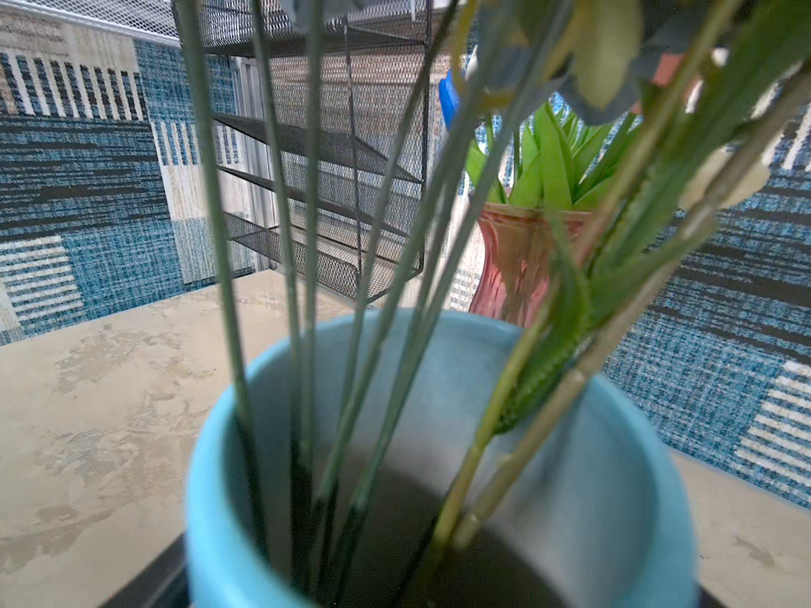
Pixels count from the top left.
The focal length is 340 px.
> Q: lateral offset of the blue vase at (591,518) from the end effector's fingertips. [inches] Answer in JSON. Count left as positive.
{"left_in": -1.4}
